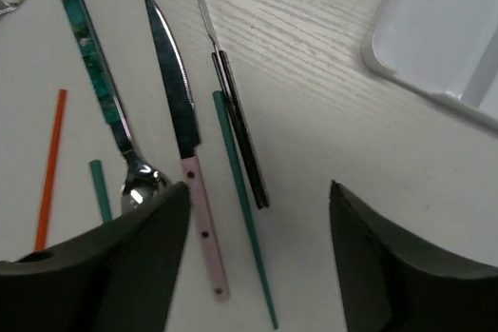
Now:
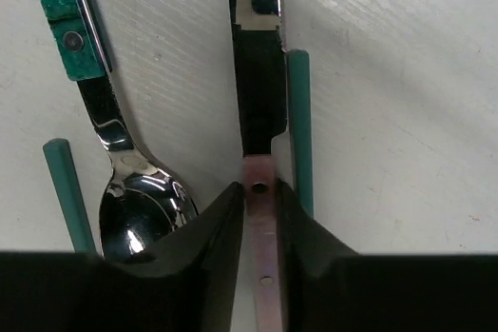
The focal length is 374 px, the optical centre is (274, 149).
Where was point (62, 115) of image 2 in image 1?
[99, 146]
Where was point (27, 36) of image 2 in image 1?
[86, 109]
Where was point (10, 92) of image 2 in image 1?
[76, 137]
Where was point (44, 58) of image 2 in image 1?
[93, 118]
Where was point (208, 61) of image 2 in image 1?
[169, 112]
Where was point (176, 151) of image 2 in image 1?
[156, 161]
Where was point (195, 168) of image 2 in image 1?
[167, 170]
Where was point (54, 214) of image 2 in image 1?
[92, 205]
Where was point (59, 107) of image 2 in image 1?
[98, 142]
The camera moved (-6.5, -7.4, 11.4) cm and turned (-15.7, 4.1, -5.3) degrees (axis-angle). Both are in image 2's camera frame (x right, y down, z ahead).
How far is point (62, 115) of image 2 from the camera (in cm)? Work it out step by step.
Same point in image 1: (99, 146)
Lens distortion: small
With the camera's turn undone = (99, 146) rotated by (15.7, -4.1, 5.3) degrees = (62, 19)
Parallax in y = 19 - 115 = -96 px
Pixels from centre = 19 - 149 = -130 px
Depth = (focal length · move down - pixels from centre · move ahead) / parallax = (374 · (-7.4) - (-130) · 11.4) / (-96) = (-2767.6 - (-1482)) / (-96) = -1285.6 / (-96) = 13.4 cm
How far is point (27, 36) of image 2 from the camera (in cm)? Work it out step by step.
Same point in image 1: (86, 109)
Lens distortion: small
With the camera's turn undone = (86, 109) rotated by (15.7, -4.1, 5.3) degrees = (44, -26)
Parallax in y = -26 - 36 = -62 px
Pixels from centre = -26 - 149 = -175 px
Depth = (focal length · move down - pixels from centre · move ahead) / parallax = (374 · (-7.4) - (-175) · 11.4) / (-62) = (-2767.6 - (-1995)) / (-62) = -772.6 / (-62) = 12.5 cm
